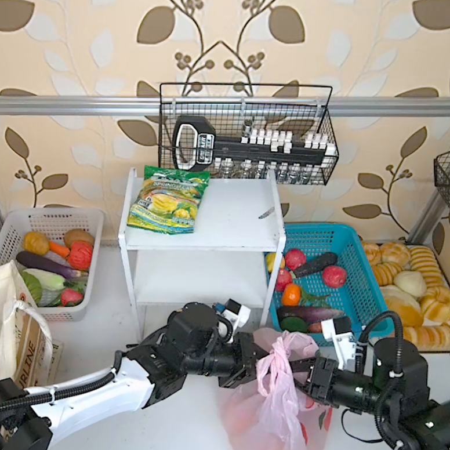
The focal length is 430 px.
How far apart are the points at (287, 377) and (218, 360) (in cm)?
11.3
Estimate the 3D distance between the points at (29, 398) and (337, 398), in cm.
48.9
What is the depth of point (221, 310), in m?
0.762
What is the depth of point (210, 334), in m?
0.640
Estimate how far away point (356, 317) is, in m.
1.043
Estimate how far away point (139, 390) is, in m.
0.587
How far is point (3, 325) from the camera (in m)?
0.744
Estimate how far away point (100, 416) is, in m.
0.541
